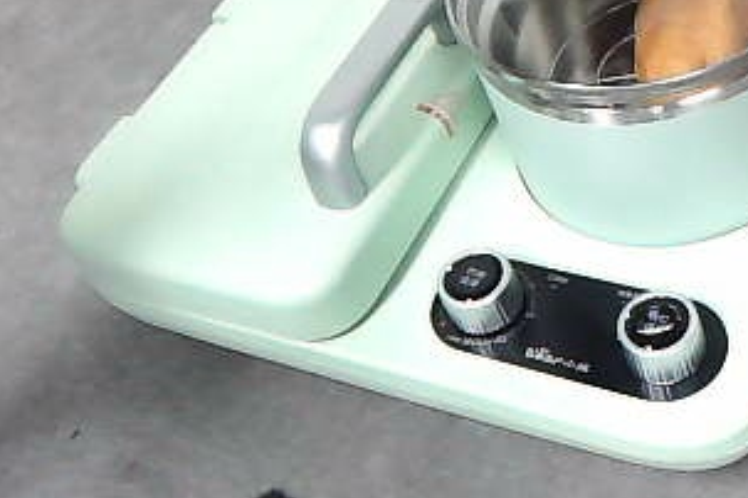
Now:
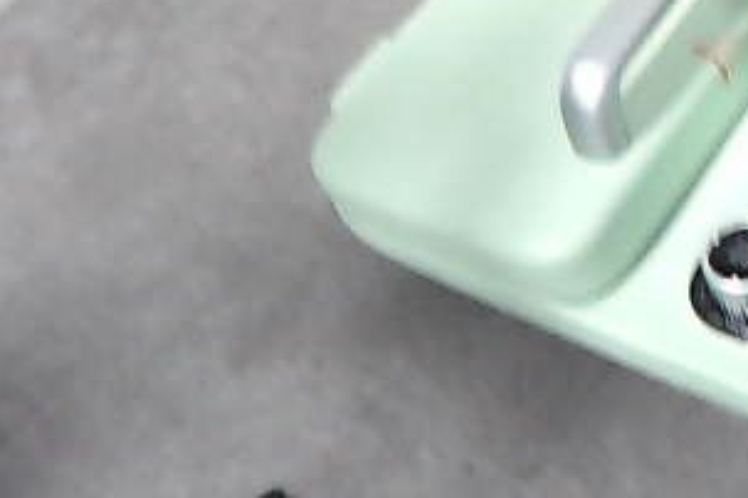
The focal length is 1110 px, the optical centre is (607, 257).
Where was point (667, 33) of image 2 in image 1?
[393, 95]
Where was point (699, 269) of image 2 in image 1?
[437, 296]
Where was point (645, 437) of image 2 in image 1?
[402, 458]
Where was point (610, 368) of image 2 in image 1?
[367, 401]
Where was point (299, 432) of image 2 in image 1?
out of view
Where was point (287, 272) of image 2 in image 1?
[38, 349]
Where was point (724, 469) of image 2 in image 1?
[475, 475]
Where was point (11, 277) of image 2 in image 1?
out of view
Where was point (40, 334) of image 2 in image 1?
out of view
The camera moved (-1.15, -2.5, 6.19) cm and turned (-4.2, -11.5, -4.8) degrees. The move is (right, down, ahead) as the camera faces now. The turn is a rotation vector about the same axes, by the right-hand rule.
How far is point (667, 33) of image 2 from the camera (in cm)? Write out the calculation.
Same point in image 1: (393, 95)
Lens distortion: small
Corrected for the turn = (393, 95) rotated by (4.2, 11.5, 4.8) degrees = (634, 6)
Shift in x = 634 - 667 = -33 px
Pixels from centre = 634 - 607 = 27 px
Depth = (focal length * move right - pixels from centre * move ahead) / shift = (1110 * (-1.15) - 27 * 6.19) / (-33) = (-1276.5 - 167.13) / (-33) = -1443.63 / (-33) = 43.7 cm
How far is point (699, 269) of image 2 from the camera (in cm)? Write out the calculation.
Same point in image 1: (437, 296)
Lens distortion: small
Corrected for the turn = (437, 296) rotated by (4.2, 11.5, 4.8) degrees = (662, 210)
Shift in y = 210 - 269 = -59 px
Pixels from centre = 210 - 257 = -47 px
Depth = (focal length * move down - pixels from centre * move ahead) / shift = (1110 * (-2.5) - (-47) * 6.19) / (-59) = (-2775 - (-290.93)) / (-59) = -2484.07 / (-59) = 42.1 cm
